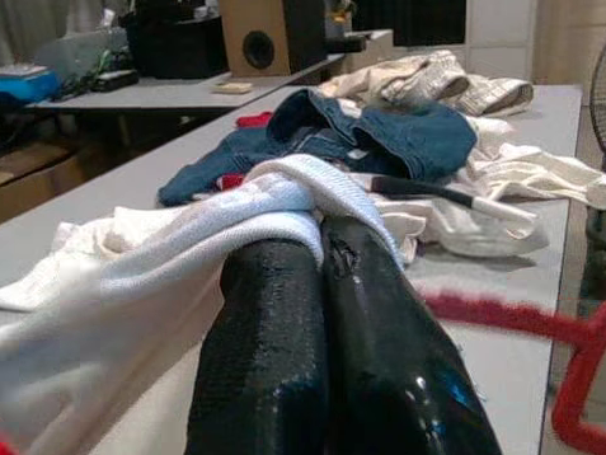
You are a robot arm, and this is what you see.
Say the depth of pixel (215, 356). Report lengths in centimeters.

Its depth is about 6.2 centimeters.

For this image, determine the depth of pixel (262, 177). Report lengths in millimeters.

Roughly 93 millimeters.

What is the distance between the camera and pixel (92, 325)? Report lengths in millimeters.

I'd estimate 99 millimeters.

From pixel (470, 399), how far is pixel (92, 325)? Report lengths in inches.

That's roughly 2.8 inches.

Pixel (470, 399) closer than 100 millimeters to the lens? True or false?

True.

